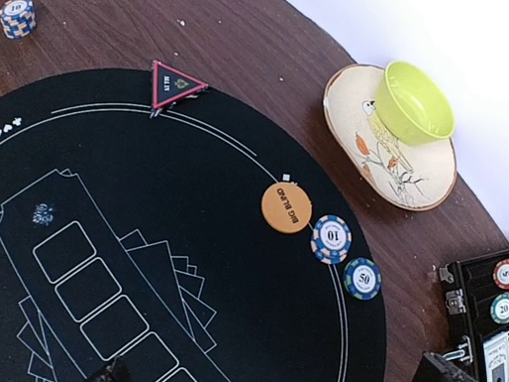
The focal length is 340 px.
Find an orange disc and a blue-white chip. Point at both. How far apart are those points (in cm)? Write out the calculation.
Orange disc: at (287, 208), depth ~ 30.6 cm
Blue-white chip: at (361, 274), depth ~ 30.6 cm
Gap across the image ~ 9.4 cm
Depth gap = 30.6 - 30.6 = 0.0 cm
Straight-line distance = sqrt(gap across the image**2 + depth gap**2) = sqrt(9.4**2 + 0.0**2) = 9.4 cm
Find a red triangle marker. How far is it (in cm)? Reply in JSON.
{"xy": [172, 85], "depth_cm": 30.2}
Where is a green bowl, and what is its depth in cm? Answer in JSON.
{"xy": [415, 90], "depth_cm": 39.5}
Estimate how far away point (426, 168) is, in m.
0.389
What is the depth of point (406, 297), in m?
0.326
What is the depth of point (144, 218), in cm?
26.0
